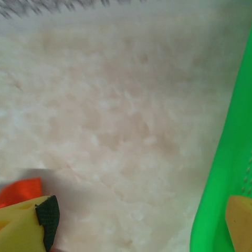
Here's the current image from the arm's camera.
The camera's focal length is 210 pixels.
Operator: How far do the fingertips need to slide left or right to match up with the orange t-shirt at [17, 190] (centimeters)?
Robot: 16 centimeters to the left, approximately.
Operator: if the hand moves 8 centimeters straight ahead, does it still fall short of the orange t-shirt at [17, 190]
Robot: Yes.
